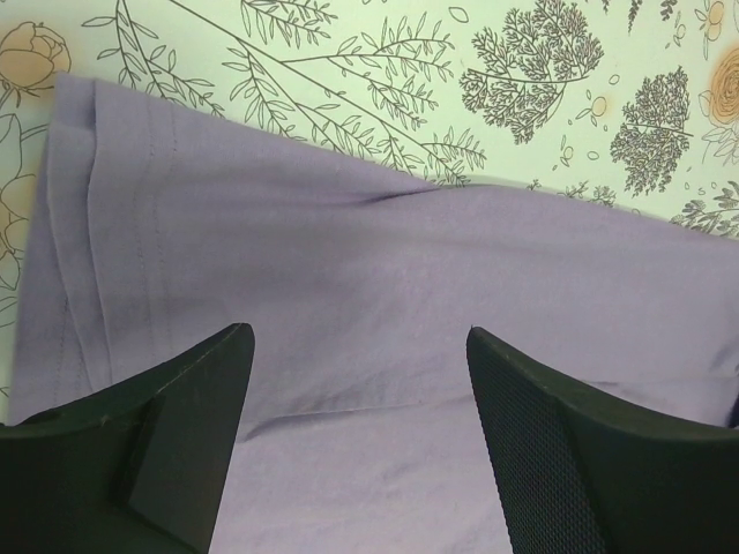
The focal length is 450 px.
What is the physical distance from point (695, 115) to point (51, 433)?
305mm

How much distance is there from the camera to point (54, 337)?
15.2cm

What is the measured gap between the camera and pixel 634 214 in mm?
245

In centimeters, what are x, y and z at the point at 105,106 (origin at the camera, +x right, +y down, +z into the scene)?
(-7.8, -5.3, 13.7)

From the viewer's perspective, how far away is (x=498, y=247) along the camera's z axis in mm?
214

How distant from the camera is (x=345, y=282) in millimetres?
189

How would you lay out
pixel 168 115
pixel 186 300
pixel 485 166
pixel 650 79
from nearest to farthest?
pixel 168 115 → pixel 186 300 → pixel 485 166 → pixel 650 79

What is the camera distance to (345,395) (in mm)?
209

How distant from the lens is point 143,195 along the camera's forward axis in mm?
149

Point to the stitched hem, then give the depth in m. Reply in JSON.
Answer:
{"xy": [88, 254], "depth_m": 0.148}

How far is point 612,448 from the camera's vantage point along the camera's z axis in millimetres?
62

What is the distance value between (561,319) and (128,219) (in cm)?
21.6

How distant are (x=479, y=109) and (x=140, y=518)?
0.591 feet

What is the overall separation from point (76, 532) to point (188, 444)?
0.034m

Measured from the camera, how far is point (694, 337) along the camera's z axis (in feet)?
1.014

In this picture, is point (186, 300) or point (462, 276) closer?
point (186, 300)

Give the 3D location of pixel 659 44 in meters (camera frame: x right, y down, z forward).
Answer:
(0.143, -0.113, 0.214)

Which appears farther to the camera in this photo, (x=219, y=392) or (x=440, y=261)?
(x=440, y=261)
